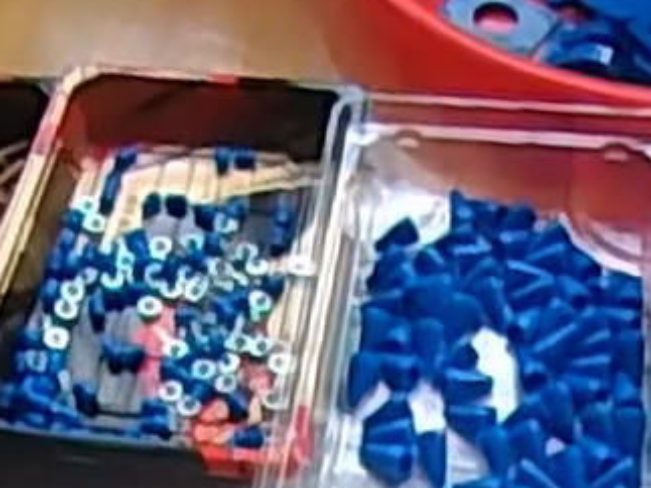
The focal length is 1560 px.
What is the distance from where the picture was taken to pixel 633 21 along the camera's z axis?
56.3 cm

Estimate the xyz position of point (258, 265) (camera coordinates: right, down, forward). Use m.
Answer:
(-0.022, 0.007, 0.522)

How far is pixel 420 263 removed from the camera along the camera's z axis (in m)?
0.52

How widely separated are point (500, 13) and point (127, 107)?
0.15 m

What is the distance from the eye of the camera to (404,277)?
1.679 ft

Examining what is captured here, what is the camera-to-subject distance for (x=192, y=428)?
48.1 centimetres

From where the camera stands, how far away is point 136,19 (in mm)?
639

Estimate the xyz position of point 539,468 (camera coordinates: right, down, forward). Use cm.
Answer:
(6.2, 6.5, 46.0)

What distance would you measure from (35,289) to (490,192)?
16.1 centimetres

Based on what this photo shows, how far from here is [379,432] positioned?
0.48 metres

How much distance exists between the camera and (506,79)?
0.55 metres

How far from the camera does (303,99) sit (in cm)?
56.3

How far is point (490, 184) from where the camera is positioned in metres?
0.55

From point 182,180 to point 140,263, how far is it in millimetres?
44

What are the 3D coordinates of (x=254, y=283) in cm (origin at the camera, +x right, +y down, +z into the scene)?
(-2.3, 1.3, 51.7)
